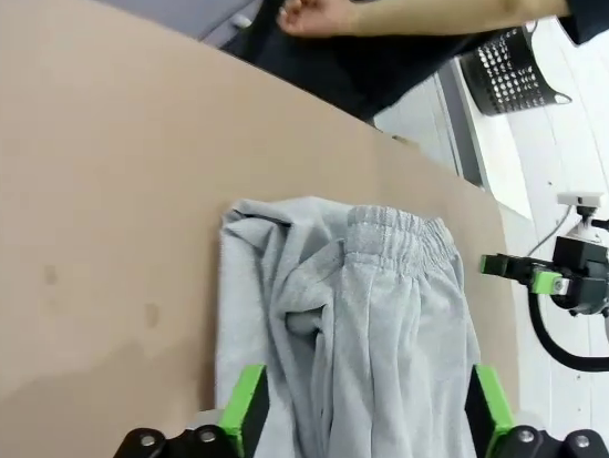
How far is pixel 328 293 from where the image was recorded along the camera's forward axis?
23.6 centimetres

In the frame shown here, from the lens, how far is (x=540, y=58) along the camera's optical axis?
1.52 m

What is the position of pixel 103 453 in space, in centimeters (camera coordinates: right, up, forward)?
(-9.9, -11.0, 15.8)

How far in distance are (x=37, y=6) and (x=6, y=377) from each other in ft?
0.64

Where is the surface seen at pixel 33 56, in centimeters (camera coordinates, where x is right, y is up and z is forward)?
(-14.3, 9.2, 16.4)

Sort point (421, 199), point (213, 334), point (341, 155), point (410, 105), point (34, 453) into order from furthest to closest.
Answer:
point (410, 105), point (421, 199), point (341, 155), point (213, 334), point (34, 453)

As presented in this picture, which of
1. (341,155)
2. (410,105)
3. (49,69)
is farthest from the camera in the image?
(410,105)

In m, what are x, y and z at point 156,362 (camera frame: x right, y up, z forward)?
(-0.078, -0.070, 0.194)

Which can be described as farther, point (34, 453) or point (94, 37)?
point (94, 37)

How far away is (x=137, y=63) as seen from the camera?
0.708ft

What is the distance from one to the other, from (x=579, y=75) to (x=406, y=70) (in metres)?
1.48

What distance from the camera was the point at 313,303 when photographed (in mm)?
234

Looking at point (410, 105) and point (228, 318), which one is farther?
point (410, 105)

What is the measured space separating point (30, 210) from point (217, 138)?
131 mm

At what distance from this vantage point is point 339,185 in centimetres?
34.8

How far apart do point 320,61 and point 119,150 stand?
1.347ft

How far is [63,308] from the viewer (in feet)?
0.53

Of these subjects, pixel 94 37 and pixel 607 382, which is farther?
pixel 607 382

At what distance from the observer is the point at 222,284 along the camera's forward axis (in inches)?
9.21

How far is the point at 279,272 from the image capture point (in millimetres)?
250

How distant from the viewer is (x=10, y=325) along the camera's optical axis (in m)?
0.14

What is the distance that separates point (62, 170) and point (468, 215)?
0.59 m

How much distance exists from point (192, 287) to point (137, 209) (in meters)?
0.05
